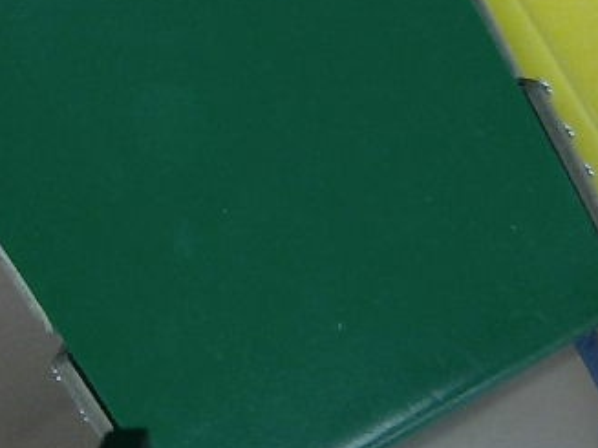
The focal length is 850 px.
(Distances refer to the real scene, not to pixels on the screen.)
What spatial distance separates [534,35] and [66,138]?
15.4 centimetres

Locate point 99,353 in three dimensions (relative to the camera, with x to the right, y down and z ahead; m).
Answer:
(-0.057, 0.037, 0.248)

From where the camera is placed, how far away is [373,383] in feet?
0.849

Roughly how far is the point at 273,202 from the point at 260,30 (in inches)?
1.92

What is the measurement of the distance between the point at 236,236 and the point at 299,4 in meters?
0.068

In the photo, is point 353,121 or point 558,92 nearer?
point 353,121

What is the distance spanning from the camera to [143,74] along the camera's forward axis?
23.2cm

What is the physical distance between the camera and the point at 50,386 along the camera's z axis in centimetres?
32.2

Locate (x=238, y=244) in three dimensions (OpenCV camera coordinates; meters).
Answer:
(-0.017, 0.006, 0.246)

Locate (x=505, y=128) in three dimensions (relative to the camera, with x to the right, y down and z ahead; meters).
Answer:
(0.060, -0.027, 0.244)

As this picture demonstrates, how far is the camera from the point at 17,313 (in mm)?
315

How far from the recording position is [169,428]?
25.5cm

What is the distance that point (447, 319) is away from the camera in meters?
0.256

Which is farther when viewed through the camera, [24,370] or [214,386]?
[24,370]

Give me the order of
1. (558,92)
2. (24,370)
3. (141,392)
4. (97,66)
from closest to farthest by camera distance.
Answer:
(97,66) → (141,392) → (558,92) → (24,370)

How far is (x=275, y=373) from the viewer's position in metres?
0.255

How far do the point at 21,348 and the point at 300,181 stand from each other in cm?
13.9

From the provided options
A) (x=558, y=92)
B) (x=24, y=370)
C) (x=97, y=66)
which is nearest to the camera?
(x=97, y=66)

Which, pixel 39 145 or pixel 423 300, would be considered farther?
pixel 423 300

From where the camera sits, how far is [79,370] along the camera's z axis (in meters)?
0.250

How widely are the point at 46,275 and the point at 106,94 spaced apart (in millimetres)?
54

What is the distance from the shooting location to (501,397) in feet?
1.113

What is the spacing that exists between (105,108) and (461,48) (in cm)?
10.1
